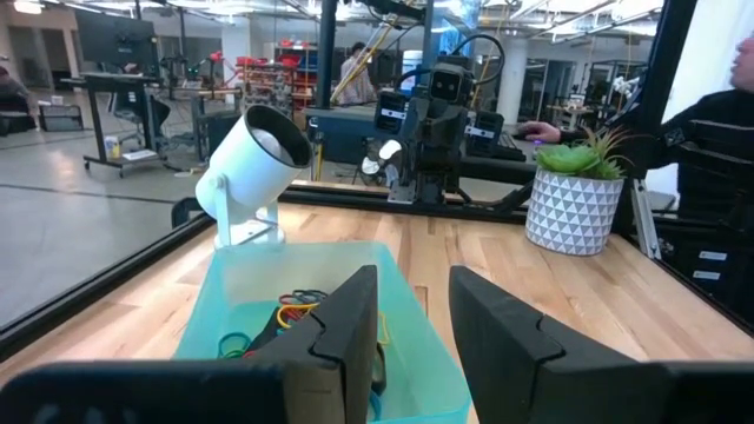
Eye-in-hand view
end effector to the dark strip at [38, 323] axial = 0.199 m.
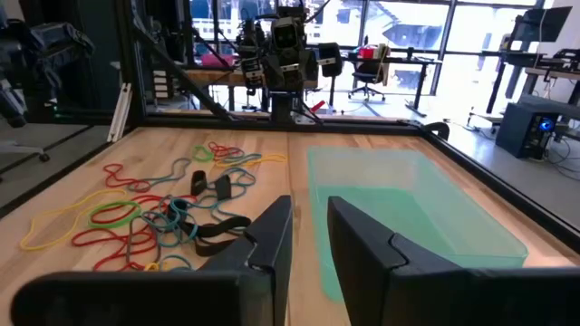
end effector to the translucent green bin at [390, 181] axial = 0.357 m.
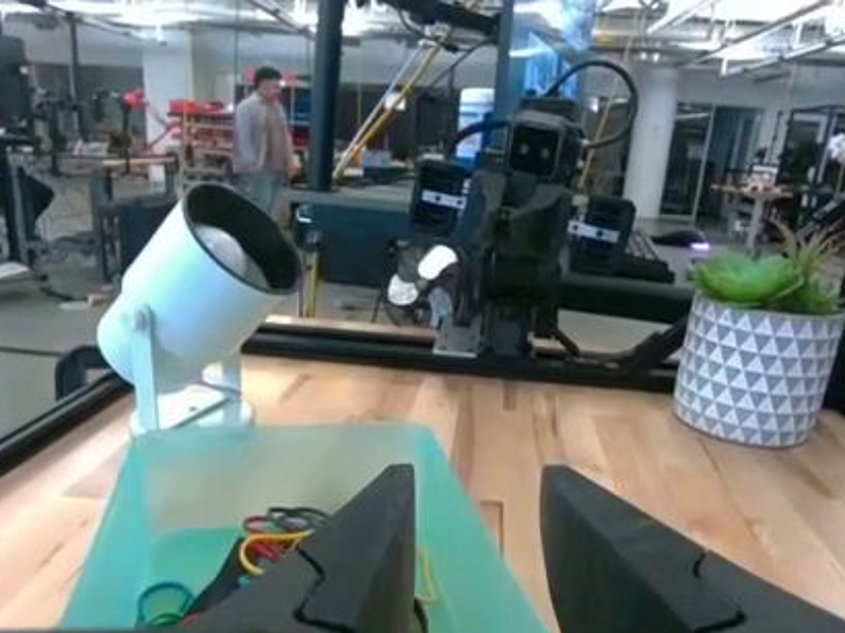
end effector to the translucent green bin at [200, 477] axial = 0.267 m.
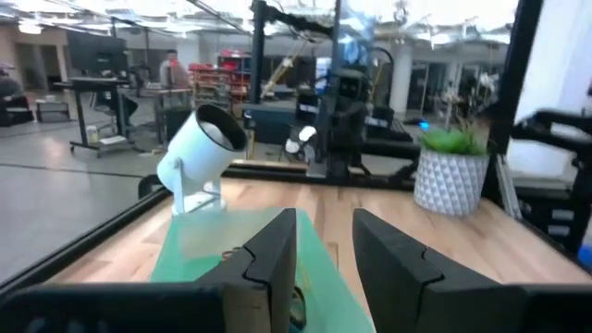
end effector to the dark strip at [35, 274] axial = 0.193 m.
